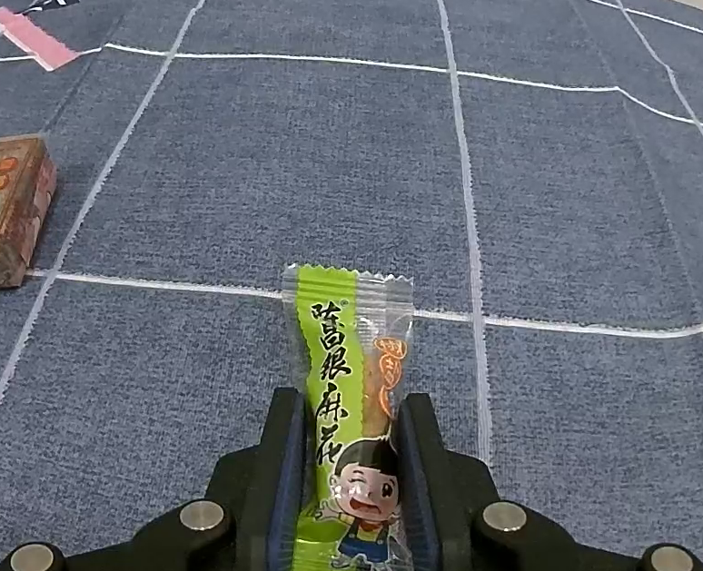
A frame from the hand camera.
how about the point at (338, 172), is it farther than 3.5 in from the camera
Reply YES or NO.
YES
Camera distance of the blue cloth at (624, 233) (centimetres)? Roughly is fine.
Its depth is about 17 cm.
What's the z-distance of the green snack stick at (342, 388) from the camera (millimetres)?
Somewhere near 119 mm.
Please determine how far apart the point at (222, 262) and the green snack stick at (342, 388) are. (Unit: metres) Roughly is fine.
They're about 0.06 m apart.
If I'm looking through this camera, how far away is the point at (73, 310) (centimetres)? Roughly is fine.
14 cm.
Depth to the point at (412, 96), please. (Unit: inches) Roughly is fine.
8 in, roughly.
